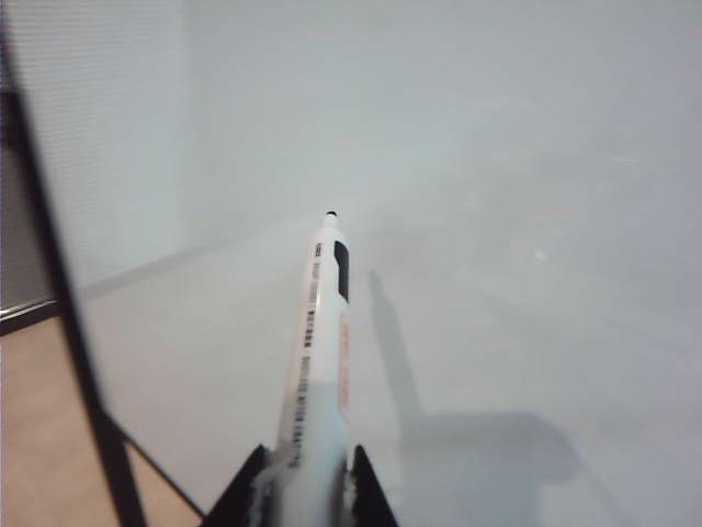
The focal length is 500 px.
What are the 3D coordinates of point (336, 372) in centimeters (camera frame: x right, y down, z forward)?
(-0.5, 2.7, 12.3)

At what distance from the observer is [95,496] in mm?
1461

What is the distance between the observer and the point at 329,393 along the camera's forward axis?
4.62 inches

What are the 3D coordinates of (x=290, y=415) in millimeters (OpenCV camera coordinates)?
(-15, 34, 112)

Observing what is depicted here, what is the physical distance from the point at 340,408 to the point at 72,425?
1957 mm

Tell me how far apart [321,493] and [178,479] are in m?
0.626

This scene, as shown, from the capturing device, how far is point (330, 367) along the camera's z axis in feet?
0.407

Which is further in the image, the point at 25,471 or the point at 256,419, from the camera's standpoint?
the point at 25,471

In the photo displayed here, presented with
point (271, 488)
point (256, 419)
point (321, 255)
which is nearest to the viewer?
point (271, 488)

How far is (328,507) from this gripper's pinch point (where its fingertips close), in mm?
11

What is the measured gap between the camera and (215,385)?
47.3 cm

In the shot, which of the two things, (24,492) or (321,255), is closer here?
(321,255)

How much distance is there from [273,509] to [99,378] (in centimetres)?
72.5

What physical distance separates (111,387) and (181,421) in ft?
0.605

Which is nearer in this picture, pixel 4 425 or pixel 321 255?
pixel 321 255

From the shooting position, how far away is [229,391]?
458mm

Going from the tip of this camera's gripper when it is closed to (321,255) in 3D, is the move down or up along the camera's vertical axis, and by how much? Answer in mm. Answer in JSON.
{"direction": "up", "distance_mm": 39}

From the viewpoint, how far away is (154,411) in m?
0.608

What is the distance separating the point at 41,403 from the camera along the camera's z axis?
6.051 feet

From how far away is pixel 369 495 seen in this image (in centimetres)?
8.3

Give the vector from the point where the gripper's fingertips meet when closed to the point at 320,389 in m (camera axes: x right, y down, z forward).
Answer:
(0.000, -0.007, 0.022)

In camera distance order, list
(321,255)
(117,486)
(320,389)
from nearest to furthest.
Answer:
(320,389) < (321,255) < (117,486)

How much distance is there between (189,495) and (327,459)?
61.6 centimetres

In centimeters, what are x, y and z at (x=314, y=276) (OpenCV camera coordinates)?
(-1.3, 0.4, 15.5)

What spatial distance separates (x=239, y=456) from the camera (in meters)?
0.490

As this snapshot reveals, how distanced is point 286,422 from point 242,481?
2.6 cm
